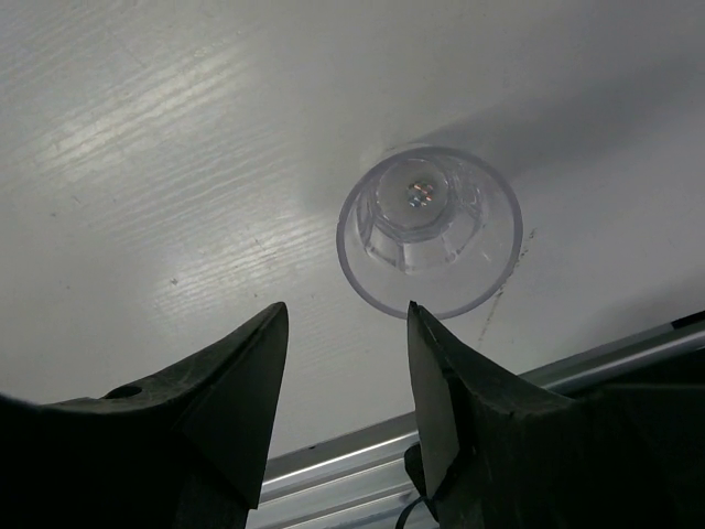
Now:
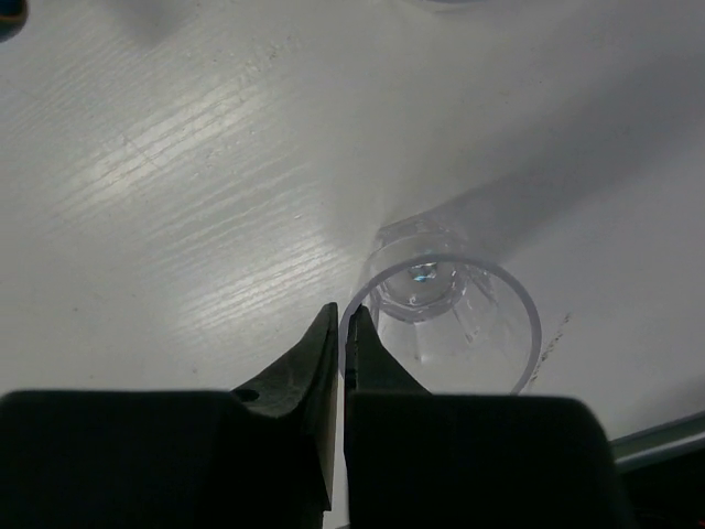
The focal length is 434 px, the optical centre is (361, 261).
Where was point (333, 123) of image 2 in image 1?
[317, 24]
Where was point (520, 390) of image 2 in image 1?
[487, 304]
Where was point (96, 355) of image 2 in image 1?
[72, 261]
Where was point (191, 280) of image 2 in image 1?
[171, 183]
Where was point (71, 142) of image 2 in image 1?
[49, 29]
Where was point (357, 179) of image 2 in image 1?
[339, 82]
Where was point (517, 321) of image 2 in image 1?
[486, 233]
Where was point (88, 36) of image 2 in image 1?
out of view
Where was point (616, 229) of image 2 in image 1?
[581, 145]
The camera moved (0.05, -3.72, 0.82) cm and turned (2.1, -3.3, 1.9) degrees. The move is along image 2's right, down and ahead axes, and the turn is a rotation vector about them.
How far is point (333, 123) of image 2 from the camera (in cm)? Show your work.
Match in image 1: (317, 24)
Lens distortion: small
With the camera's turn undone = (317, 24) rotated by (-2.1, 3.3, -1.9) degrees = (335, 46)
Shift in y = 46 - 123 = -77 px
Pixels from centre = 46 - 261 = -215 px
Depth = (focal length * move down - pixels from centre * move ahead) / shift = (434 * (-3.72) - (-215) * 0.82) / (-77) = (-1614.48 - (-176.3)) / (-77) = -1438.18 / (-77) = 18.7 cm
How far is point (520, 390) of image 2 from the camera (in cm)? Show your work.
Match in image 1: (487, 304)
Lens distortion: small
With the camera's turn undone = (487, 304) rotated by (-2.1, 3.3, -1.9) degrees = (517, 316)
Shift in y = 316 - 390 = -74 px
Pixels from centre = 316 - 261 = 55 px
Depth = (focal length * move down - pixels from centre * move ahead) / shift = (434 * (-3.72) - 55 * 0.82) / (-74) = (-1614.48 - 45.1) / (-74) = -1659.58 / (-74) = 22.4 cm
